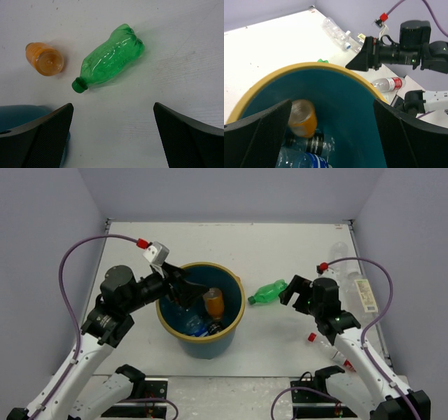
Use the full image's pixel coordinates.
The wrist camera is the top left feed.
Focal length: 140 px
- How far is the bin at 21,120 from where the fingertips are (m)? No need to be exact. Use a full sentence.
- The bin at 21,120 is located 0.22 metres from the end effector's fingertips.
